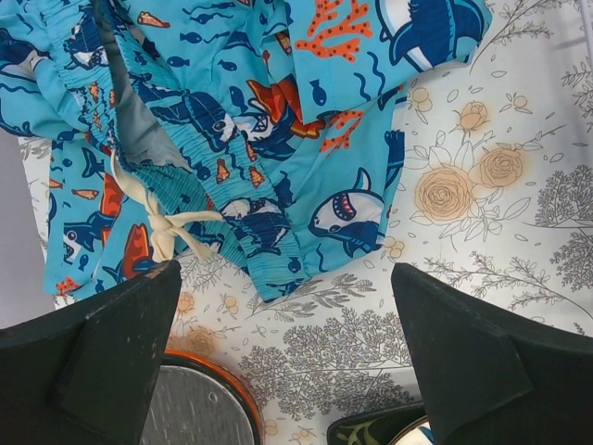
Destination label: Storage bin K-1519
> find the forward offset of the blue patterned cloth @ x=260, y=138 from the fingertips along the approach axis
Use a full sentence.
The forward distance from the fingertips along the gripper's axis to the blue patterned cloth @ x=260, y=138 is 11.4 centimetres.
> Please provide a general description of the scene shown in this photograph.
A blue garment printed with sharks and other sea motifs lies crumpled on a pale surface decorated with flowers and leaves. Two dark gripper fingers extend into the view from the lower left and lower right. Parts of a round, dark object with an orange rim and of another dark, rounded object are visible along the bottom edge.
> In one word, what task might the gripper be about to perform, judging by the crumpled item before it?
Folding
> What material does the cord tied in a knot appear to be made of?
The knotted cord appears to be made of woven or braided textile.
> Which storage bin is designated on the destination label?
The designated storage bin is K-1519.
